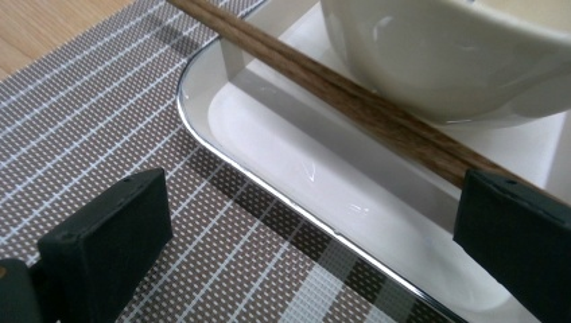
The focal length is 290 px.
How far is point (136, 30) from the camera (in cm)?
14.5
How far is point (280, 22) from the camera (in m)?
0.144
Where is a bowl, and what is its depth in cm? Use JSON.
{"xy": [465, 58], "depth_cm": 7.2}
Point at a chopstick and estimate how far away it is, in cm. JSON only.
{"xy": [407, 135], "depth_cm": 10.0}
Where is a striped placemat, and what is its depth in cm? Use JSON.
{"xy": [251, 267], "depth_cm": 9.9}
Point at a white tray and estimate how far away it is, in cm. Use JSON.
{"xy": [379, 202], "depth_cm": 11.1}
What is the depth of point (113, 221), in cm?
6.3
